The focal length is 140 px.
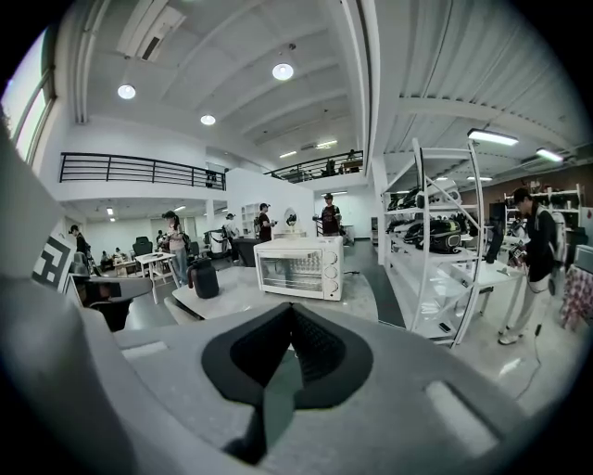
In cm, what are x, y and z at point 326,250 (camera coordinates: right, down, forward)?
(13.4, 6.4, 55.6)

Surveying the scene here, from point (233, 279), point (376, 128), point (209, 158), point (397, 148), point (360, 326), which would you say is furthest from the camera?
point (209, 158)

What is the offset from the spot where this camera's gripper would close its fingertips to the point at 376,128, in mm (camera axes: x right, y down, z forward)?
(1222, -1597, 1471)

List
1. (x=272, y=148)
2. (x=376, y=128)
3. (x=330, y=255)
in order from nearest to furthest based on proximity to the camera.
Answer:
(x=330, y=255) → (x=376, y=128) → (x=272, y=148)

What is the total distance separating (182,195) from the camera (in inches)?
163.23

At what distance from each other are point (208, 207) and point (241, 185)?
1614 mm

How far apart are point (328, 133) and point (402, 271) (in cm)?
595.5

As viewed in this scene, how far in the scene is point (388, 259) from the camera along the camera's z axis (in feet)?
8.236

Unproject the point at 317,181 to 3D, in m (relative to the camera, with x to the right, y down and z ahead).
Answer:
(0.978, -2.165, 5.484)

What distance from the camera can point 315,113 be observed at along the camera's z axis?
4.551 meters

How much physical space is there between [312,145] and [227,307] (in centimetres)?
671.0

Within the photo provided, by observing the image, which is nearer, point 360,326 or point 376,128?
point 360,326

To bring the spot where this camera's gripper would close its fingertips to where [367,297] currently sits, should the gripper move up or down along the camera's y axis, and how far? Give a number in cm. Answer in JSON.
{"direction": "down", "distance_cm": 24.0}

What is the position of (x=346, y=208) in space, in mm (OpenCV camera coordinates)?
(2241, -1108, 5702)

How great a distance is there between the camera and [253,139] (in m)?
6.166

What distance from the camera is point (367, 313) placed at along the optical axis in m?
0.464

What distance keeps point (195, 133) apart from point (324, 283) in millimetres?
6784

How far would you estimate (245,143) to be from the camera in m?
6.006

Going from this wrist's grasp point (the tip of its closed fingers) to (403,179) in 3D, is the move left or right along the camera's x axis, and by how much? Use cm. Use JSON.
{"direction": "right", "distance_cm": 142.4}

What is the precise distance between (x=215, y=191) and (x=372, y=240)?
6896mm

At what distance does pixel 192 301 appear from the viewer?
0.606 m

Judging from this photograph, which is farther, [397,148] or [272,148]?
[272,148]

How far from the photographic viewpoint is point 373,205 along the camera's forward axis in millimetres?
5247

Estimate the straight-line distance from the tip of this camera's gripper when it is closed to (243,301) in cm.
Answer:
64.3

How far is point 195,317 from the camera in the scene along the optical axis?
1.670 ft

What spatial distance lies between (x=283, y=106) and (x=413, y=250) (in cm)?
600.1
